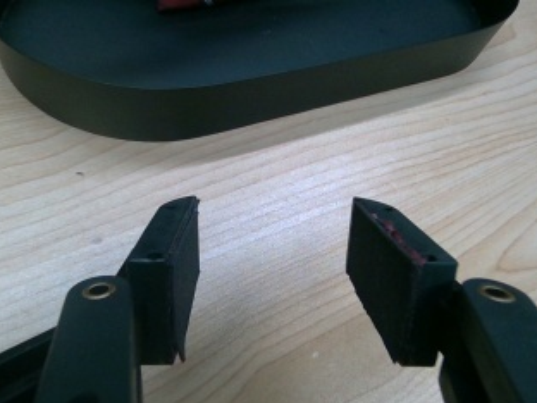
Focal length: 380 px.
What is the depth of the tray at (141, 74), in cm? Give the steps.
Actual size ~ 23.1 cm
Edge pixels: (6, 70), (458, 70)
Size in the image = 458 - 6 = 452 px
Depth = focal length * actual size / size in the image = 380 * 23.1 / 452 = 19.4 cm
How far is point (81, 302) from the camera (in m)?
0.07
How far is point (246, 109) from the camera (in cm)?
16.2
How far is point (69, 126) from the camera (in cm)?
15.9
